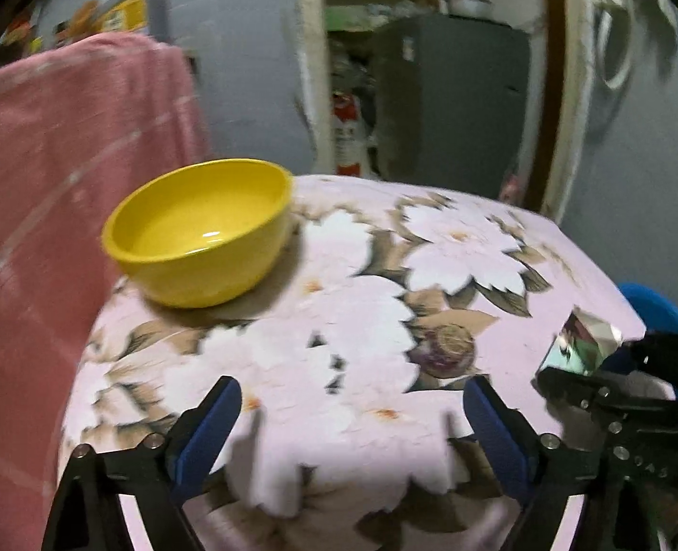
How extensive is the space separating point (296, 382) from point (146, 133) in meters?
0.31

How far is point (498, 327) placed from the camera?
16.8cm

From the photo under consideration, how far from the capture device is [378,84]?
1123mm

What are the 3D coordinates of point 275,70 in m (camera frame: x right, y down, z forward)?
(-0.122, -0.392, 0.447)

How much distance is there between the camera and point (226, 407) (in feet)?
0.30

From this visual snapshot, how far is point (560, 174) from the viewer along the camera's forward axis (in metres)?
0.66

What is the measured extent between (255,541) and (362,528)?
1.81 inches

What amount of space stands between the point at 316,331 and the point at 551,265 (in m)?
0.19

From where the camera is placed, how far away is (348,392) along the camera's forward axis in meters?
0.15

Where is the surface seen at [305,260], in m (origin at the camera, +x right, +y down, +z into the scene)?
(-0.024, -0.011, 0.210)

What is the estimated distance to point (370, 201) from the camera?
0.792 feet

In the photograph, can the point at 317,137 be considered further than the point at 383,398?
Yes

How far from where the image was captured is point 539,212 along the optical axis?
78.4 centimetres

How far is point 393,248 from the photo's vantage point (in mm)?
208

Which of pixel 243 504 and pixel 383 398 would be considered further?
pixel 383 398

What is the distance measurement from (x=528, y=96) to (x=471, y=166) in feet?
1.34

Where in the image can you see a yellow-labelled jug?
(126, 1)

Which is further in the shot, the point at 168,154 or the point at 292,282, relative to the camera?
the point at 168,154
